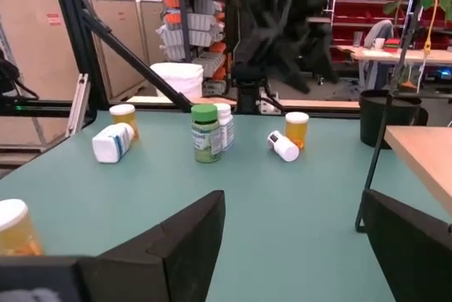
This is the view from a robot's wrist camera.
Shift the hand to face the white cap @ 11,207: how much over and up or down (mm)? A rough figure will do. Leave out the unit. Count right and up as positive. -264, -89
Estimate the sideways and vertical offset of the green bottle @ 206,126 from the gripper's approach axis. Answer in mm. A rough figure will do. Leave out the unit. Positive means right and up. -112, -63
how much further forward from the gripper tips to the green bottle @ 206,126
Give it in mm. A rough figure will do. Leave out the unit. 347
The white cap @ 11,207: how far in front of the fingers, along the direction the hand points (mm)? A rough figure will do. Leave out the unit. 135
